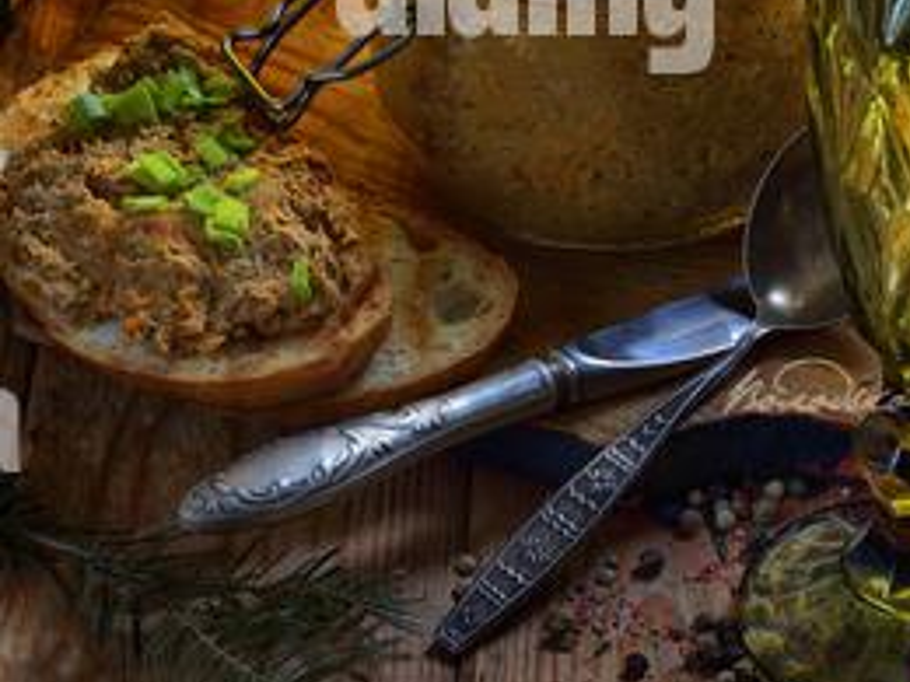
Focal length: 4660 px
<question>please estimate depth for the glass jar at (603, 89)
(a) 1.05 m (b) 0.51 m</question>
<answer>(a)</answer>
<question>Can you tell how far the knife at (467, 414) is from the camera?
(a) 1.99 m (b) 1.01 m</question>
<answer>(b)</answer>
